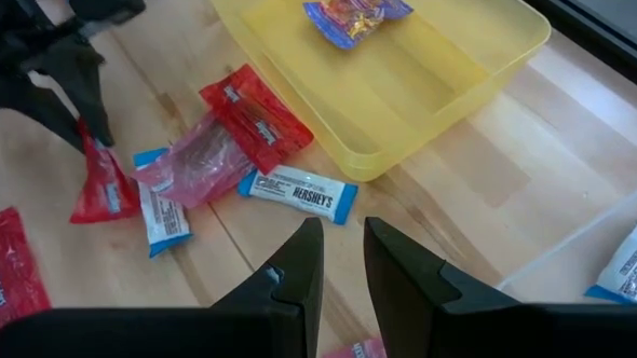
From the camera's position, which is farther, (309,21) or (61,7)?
(61,7)

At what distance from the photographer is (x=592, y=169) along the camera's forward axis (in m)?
0.277

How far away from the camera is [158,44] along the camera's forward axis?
0.360 metres

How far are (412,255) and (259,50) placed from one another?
0.310m

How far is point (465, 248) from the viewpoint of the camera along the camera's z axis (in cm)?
25.9

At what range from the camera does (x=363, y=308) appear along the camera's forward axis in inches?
9.74

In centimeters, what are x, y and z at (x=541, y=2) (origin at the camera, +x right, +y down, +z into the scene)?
(21.4, -17.0, 33.4)

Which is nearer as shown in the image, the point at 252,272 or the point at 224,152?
the point at 252,272

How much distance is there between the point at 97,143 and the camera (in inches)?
11.37

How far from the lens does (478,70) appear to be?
0.321 meters

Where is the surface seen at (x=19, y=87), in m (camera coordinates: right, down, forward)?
(-0.222, -0.068, 0.259)

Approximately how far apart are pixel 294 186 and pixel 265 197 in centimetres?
2.5

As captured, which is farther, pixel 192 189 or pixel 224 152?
pixel 224 152

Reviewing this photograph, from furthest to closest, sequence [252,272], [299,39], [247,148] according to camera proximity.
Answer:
[299,39] → [247,148] → [252,272]

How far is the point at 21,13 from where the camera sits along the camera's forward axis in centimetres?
24.7

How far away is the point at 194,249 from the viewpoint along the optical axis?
10.71 inches

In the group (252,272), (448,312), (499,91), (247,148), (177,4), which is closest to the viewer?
(448,312)

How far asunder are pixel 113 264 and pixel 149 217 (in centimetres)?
4.7

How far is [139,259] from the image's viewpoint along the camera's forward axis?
0.892 feet

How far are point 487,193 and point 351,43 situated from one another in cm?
17.8

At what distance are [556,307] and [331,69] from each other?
31.6cm

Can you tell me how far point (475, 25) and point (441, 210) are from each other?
7.16 inches

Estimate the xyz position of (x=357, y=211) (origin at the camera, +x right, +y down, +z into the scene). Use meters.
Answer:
(0.031, 0.026, 0.275)
